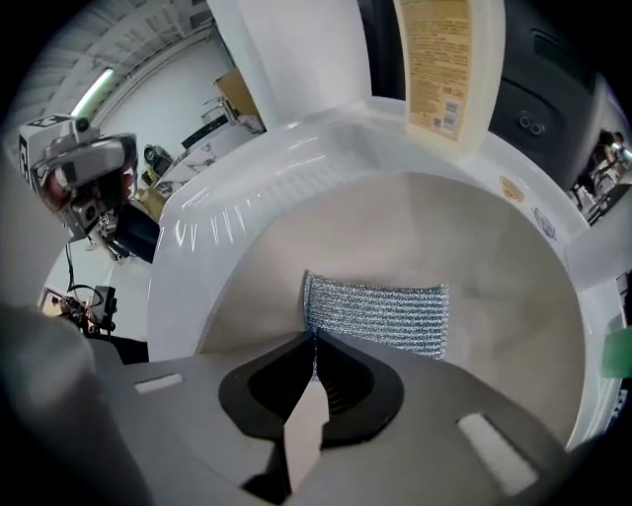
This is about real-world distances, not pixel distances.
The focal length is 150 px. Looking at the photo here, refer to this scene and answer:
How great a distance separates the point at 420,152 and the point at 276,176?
0.206m

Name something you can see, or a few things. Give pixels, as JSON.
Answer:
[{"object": "soap bottle", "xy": [441, 61]}]

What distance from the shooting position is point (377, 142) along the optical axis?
7.59 inches

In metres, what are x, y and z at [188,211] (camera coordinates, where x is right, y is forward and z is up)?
(-0.211, 0.196, 0.073)

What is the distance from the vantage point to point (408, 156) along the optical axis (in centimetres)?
16.3

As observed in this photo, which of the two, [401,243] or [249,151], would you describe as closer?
[401,243]

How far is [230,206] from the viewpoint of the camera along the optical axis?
0.199m

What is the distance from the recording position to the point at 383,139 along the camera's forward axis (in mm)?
182

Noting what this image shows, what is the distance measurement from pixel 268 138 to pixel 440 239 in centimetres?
29.5

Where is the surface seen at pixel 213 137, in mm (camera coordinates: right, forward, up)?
(-357, 376, 414)

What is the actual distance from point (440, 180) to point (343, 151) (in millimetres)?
183

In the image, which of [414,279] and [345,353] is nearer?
[345,353]

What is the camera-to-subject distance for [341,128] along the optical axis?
20.8 centimetres

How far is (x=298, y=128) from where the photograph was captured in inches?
8.40

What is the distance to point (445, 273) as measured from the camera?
13.1cm

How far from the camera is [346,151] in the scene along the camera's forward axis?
0.746 feet

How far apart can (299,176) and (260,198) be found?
69 millimetres

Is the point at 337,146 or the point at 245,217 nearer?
the point at 245,217
